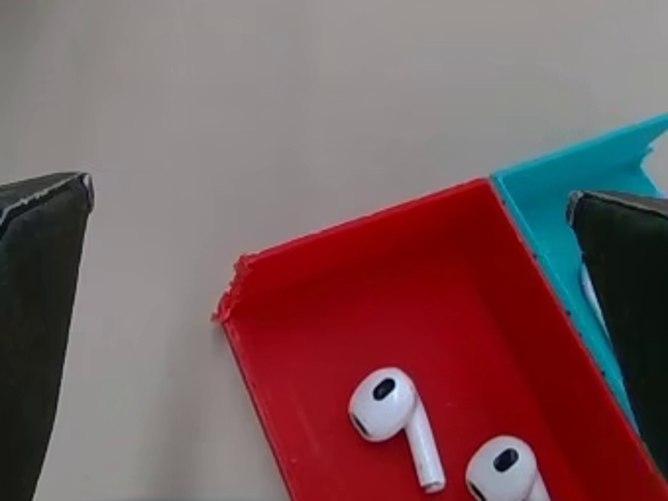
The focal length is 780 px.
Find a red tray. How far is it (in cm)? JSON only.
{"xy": [429, 287], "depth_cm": 21.0}
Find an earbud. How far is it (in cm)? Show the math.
Position in the image: (501, 474)
Opposite edges: (466, 480), (538, 467)
Size in the image = √((538 − 466)² + (480 − 467)²) = 73 px
True size ≈ 1.7 cm
Distance from the camera = focal length × true size / size in the image = 780 × 1.7 / 73 = 18.2 cm
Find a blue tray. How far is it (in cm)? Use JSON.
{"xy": [608, 164], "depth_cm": 22.8}
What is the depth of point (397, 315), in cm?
20.5
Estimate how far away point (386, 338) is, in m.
0.202
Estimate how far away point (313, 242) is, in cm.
18.2
